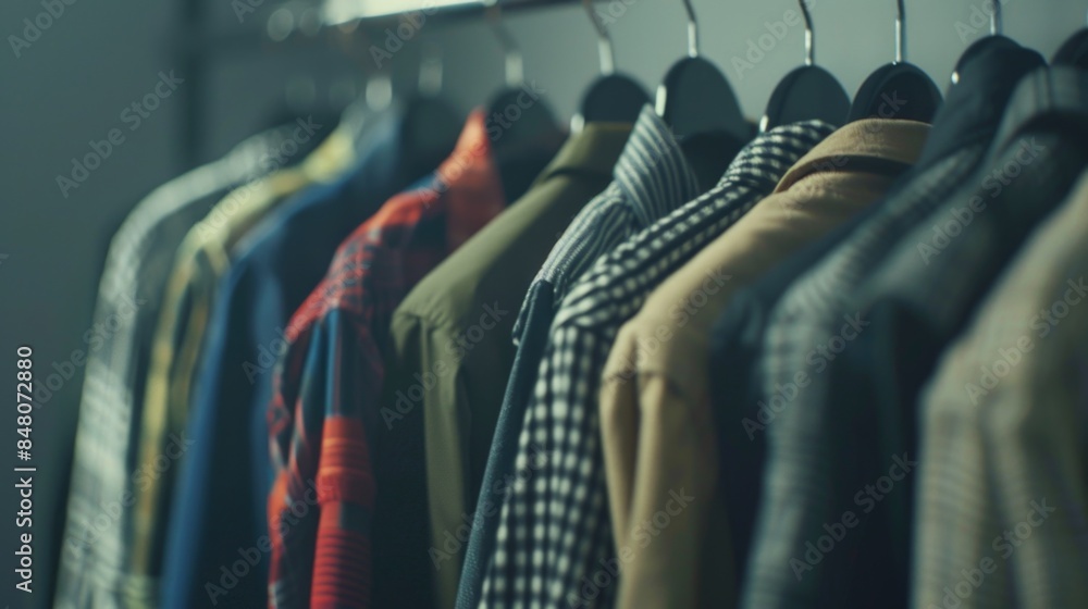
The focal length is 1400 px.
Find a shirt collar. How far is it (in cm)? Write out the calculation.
Pixel: (862, 147)
Edges: (775, 188), (929, 129)
Apparent span = sqrt((929 - 775)**2 + (188 - 129)**2) = 165 px
Physical span ~ 13.0 cm
Depth = focal length * physical span / apparent span = 1400 * 13.0 / 165 = 110.3 cm
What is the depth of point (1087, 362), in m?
0.810
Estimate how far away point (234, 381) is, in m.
1.325
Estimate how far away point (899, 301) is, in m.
0.844
